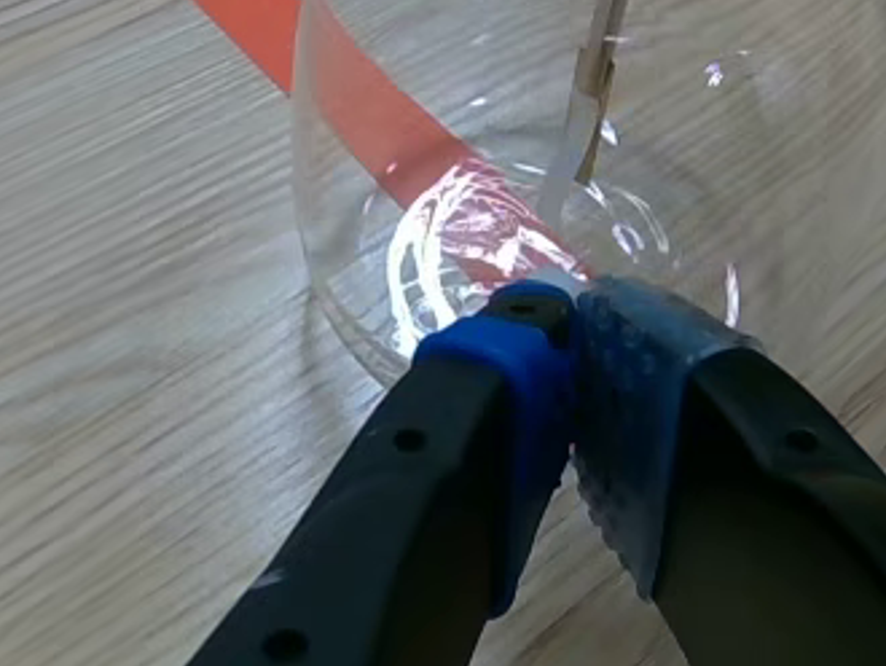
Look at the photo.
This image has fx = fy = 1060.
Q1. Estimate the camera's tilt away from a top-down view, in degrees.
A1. 33

